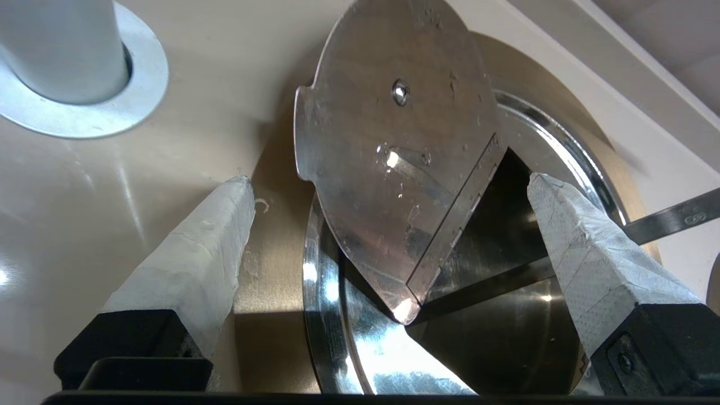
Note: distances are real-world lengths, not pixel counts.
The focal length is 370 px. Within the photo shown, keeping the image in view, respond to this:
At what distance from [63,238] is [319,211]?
0.09 metres

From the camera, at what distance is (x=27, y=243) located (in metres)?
0.12

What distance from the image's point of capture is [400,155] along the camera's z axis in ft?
0.55

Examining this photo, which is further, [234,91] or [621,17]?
[621,17]

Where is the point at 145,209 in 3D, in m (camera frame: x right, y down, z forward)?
(-0.084, 0.001, 0.143)

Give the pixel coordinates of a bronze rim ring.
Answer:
[270,280]

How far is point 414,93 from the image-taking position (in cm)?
16.9

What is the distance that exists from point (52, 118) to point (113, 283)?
0.07m

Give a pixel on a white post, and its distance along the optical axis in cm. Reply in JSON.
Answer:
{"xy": [62, 50], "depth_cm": 11.7}

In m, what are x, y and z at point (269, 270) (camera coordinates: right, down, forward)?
(-0.037, 0.025, 0.149)

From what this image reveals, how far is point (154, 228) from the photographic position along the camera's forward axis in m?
0.14

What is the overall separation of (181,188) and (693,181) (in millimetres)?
426

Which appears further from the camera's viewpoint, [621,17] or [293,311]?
[621,17]

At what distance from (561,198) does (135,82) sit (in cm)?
16.9

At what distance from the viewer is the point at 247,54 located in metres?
0.18

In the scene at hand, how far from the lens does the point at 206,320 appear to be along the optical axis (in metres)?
0.09

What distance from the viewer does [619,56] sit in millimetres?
286

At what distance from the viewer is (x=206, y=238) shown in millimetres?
96

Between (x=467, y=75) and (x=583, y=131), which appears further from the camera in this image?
(x=583, y=131)
